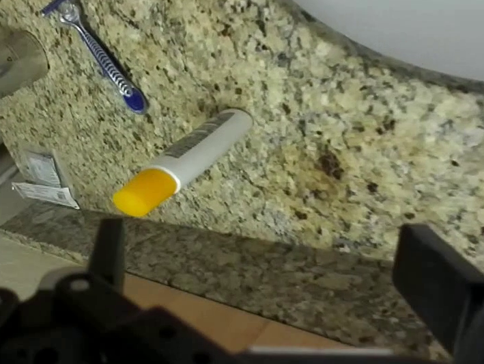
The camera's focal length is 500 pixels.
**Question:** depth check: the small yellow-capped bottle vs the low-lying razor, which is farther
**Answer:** low-lying razor

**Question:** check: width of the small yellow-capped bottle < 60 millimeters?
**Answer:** Yes

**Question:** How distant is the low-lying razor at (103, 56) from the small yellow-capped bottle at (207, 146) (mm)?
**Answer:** 161

